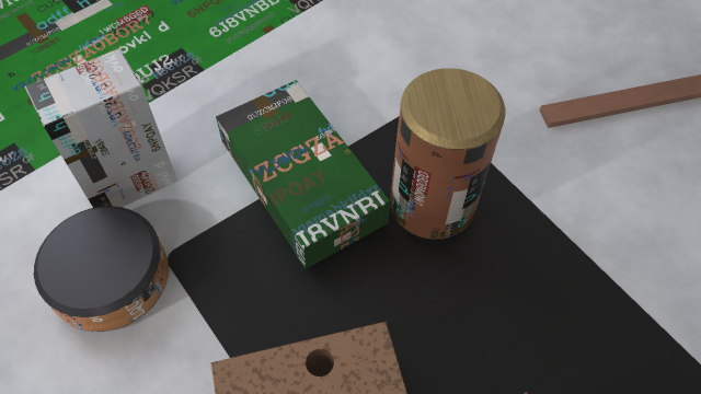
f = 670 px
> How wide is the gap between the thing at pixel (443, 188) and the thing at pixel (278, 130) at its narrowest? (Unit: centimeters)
0.6
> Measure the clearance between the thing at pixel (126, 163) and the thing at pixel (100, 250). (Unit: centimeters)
1.1
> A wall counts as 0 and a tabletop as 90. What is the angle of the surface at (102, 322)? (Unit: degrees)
0
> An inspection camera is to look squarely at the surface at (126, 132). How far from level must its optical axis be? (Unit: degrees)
0
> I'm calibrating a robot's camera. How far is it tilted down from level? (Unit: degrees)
58
